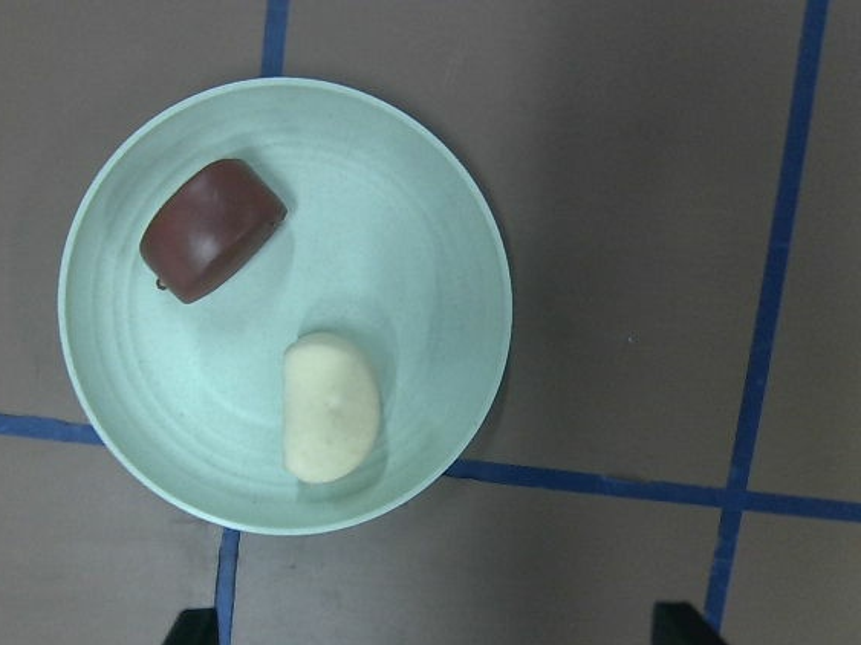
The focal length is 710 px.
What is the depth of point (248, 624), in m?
0.355
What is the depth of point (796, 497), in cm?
34.1
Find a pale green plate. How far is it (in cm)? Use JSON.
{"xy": [383, 256], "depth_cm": 32.8}
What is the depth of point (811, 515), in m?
0.342
